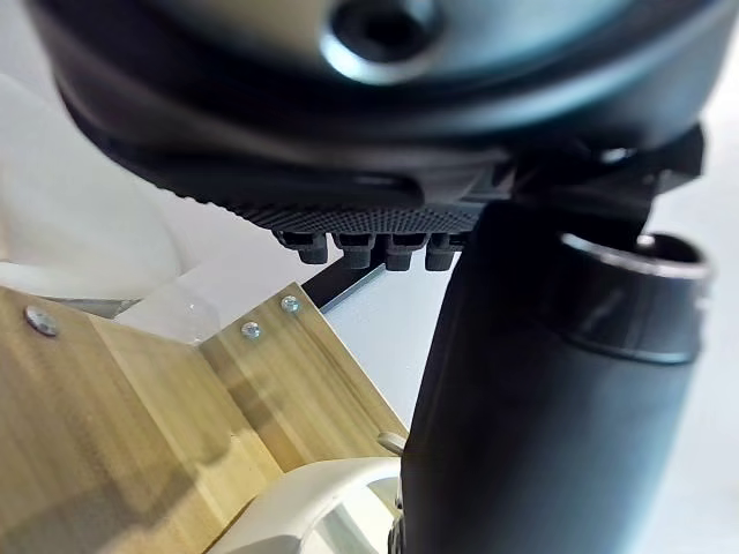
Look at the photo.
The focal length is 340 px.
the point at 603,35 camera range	1.4 inches
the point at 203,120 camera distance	1.8 inches
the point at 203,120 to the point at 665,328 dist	2.7 inches
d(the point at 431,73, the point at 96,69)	1.7 inches
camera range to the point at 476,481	2.2 inches
